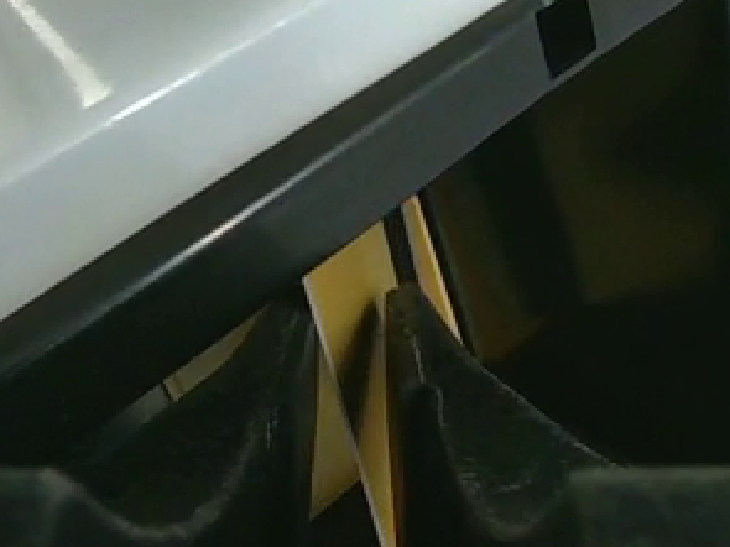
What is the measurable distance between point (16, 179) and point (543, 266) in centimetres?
11.2

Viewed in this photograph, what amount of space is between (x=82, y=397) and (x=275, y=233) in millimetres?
19

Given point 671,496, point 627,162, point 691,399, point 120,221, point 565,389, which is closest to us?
point 671,496

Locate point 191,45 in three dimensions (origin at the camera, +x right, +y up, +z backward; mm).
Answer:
(-13, 17, -71)

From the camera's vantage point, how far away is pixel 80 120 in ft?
0.218

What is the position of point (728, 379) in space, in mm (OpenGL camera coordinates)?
(53, -15, -144)

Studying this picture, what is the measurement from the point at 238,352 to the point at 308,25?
4.8 centimetres

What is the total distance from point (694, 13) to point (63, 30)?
0.069 m

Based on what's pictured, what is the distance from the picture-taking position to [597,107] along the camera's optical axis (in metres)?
0.129

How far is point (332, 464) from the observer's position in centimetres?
17.2

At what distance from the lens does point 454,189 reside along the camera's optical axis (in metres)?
0.168

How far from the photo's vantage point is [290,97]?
0.247 ft

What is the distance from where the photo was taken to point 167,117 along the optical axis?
0.069 metres

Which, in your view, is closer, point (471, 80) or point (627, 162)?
point (471, 80)

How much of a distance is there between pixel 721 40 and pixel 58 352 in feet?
0.260

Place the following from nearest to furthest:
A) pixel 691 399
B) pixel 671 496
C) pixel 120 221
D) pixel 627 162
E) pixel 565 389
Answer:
pixel 671 496, pixel 120 221, pixel 627 162, pixel 691 399, pixel 565 389

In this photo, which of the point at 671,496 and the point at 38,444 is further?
the point at 38,444

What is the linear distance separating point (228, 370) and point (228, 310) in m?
0.030

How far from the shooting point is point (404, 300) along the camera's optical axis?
0.135 m

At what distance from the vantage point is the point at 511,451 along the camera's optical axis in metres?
0.084

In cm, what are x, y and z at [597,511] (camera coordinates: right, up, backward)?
(0.8, -0.8, -3.5)

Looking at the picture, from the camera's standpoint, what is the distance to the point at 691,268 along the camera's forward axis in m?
0.135

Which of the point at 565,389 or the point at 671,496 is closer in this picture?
the point at 671,496
